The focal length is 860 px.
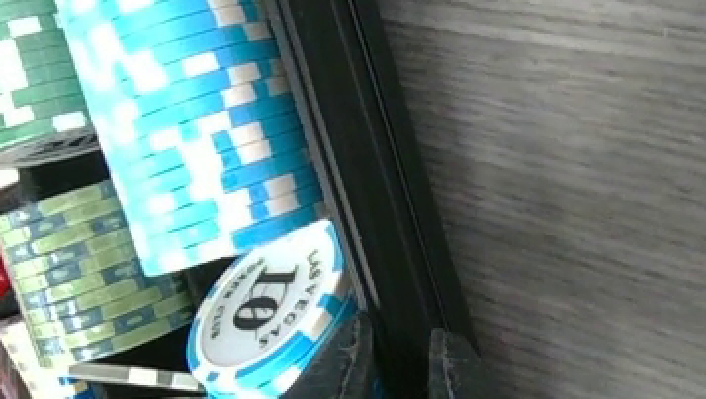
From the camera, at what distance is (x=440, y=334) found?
0.135 metres

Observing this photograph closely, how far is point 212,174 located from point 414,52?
1.95 inches

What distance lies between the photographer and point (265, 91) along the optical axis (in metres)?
0.151

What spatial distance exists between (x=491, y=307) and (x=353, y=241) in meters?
0.040

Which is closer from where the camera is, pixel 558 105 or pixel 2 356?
pixel 558 105

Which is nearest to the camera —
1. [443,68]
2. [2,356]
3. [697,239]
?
[697,239]

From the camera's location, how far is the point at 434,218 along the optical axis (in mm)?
160

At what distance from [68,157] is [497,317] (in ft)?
0.319

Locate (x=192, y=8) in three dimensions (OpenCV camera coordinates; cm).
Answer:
(-2.6, -3.2, 14.8)

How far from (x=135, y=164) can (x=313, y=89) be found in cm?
3.4

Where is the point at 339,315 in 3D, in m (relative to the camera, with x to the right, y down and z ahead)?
(-0.002, 0.021, 0.152)

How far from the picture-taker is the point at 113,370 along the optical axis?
0.576 feet

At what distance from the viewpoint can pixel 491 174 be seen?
0.166m

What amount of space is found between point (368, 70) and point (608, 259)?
5.6 centimetres

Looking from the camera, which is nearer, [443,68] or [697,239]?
[697,239]

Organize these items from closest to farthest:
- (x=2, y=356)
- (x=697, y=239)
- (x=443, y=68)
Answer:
(x=697, y=239), (x=443, y=68), (x=2, y=356)

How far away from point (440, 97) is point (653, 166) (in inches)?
1.75

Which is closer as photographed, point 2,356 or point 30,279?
point 30,279

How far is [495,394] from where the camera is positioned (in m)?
0.107

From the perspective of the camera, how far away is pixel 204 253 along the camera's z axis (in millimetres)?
149

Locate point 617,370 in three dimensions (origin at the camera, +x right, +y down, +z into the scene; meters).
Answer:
(0.050, 0.032, 0.157)

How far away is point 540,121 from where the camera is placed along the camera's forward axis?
0.158m

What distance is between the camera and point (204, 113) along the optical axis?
0.484ft
